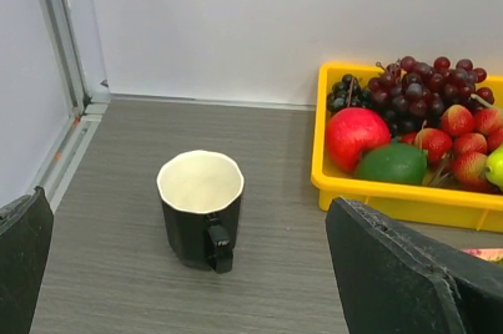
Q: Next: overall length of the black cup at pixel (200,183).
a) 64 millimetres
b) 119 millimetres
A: b
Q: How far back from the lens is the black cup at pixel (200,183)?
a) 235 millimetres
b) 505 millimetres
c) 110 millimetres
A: b
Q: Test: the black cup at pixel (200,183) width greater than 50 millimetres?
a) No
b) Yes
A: b
